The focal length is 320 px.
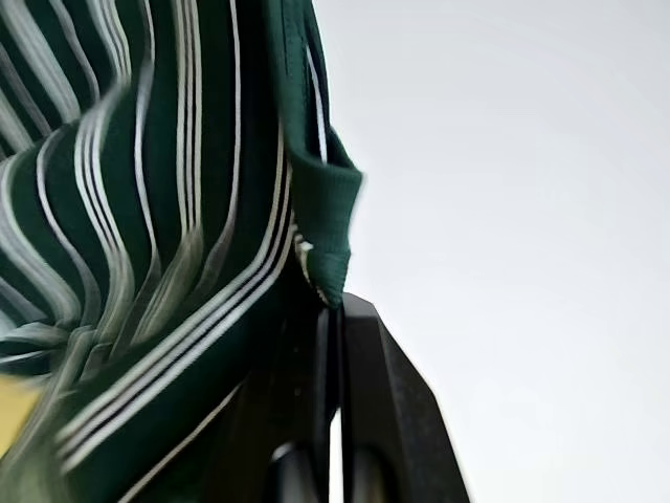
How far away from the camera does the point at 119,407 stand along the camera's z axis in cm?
7.2

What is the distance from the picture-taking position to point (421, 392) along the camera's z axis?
63mm

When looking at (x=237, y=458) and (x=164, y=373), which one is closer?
(x=237, y=458)

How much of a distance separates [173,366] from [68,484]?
0.109 feet

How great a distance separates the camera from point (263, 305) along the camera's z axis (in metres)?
0.082

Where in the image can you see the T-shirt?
[157,209]

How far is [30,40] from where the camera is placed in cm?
14.0

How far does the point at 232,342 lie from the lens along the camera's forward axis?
0.261ft

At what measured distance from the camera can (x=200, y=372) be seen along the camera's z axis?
0.076 meters

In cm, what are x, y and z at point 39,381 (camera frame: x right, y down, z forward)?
(-15.9, 5.9, 16.8)

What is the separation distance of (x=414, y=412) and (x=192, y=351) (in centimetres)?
5.3

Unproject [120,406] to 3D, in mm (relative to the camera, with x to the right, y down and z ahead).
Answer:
(-49, 30, 72)

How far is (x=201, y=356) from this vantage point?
3.03 inches

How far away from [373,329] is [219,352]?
1.50 inches

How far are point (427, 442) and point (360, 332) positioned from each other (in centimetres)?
2.5

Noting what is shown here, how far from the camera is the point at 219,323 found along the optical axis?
0.081m
